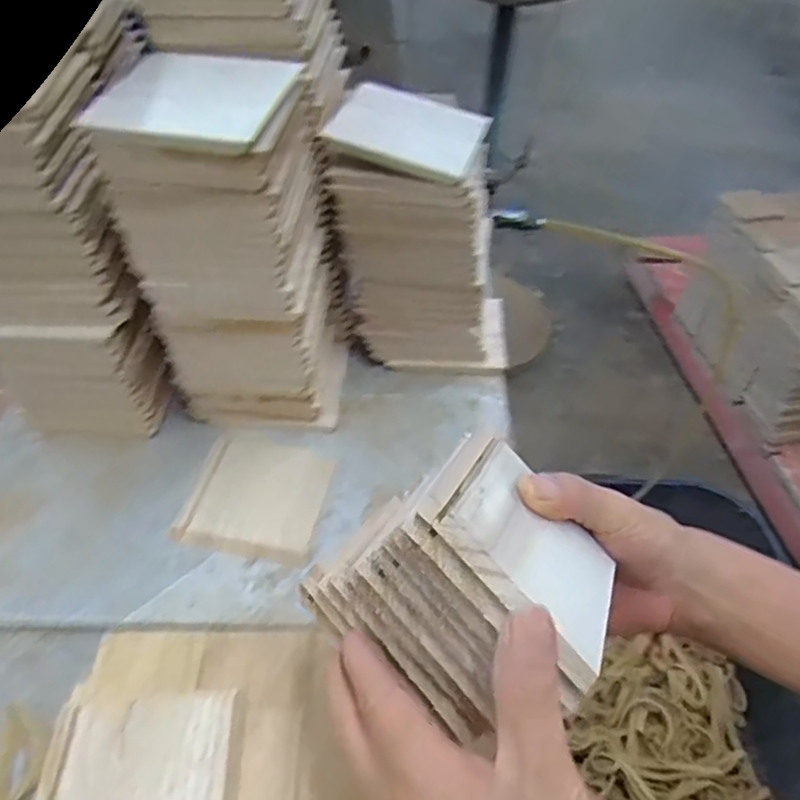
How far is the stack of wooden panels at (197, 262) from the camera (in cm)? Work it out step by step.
Opposite edges: (185, 53), (239, 421)
Actual size: about 25.5 cm
Apparent size = sqrt((239 - 185)^2 + (421 - 53)^2) = 372 px
Focal length: about 670 px
Distance = focal length * actual size / apparent size = 670 * 25.5 / 372 = 45.9 cm
